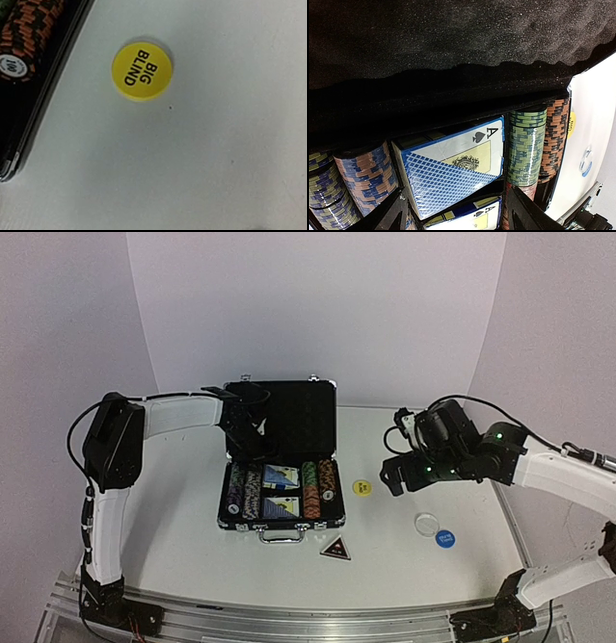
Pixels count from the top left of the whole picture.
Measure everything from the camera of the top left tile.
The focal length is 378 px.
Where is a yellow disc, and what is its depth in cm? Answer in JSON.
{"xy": [142, 70], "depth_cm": 31.2}
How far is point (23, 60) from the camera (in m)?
0.276
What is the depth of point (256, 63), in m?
0.324
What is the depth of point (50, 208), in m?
0.279
